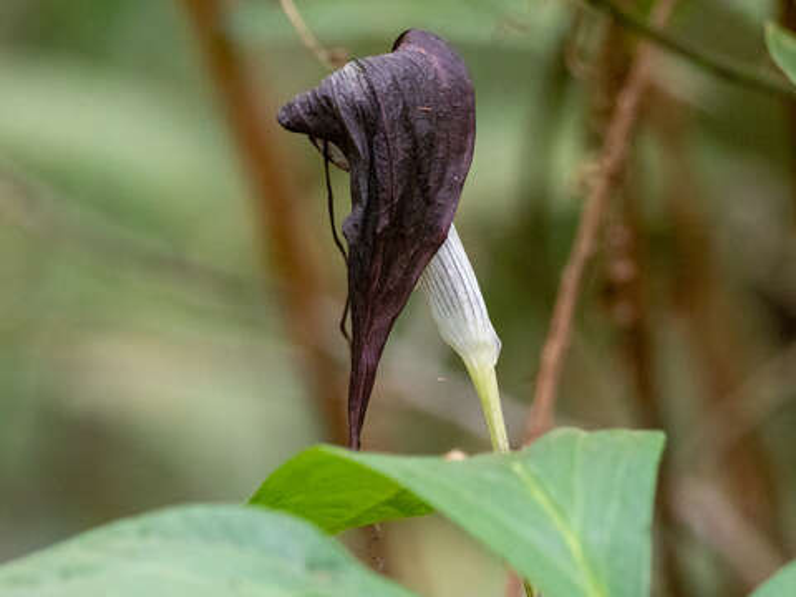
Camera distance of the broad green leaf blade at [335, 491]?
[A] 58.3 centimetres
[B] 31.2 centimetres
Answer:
A
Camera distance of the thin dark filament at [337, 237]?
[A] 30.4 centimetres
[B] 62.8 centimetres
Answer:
B
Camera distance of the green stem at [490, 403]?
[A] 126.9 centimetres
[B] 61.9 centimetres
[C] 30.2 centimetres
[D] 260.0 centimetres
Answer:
B
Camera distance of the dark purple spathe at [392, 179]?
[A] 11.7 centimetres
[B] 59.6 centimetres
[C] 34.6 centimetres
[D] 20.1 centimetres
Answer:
B
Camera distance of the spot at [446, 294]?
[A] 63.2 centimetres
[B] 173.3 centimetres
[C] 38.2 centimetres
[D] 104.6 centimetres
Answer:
A
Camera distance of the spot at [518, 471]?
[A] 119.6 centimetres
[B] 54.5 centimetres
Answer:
B
